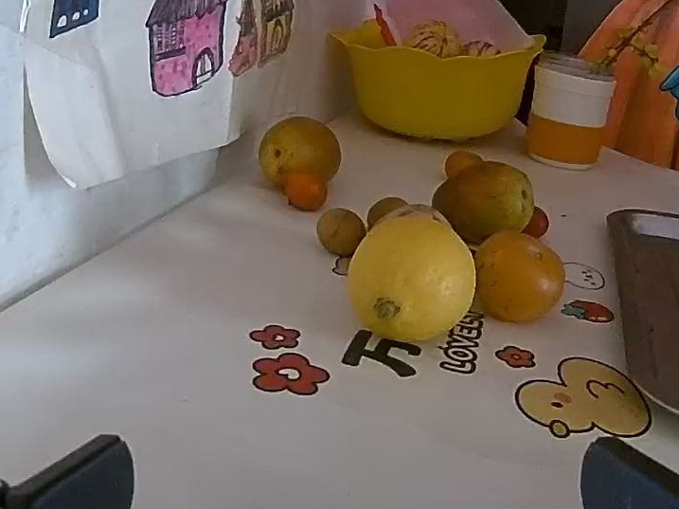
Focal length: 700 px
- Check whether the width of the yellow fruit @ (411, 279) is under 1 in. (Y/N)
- N.
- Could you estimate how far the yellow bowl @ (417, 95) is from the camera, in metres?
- 0.634 m.
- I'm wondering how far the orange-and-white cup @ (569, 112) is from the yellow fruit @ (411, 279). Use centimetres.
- 42.3 cm.
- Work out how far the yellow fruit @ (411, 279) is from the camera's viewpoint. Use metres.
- 0.289 m.
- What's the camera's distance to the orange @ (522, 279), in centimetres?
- 33.0 cm.
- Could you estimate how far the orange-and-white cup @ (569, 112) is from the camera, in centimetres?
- 63.9 cm.
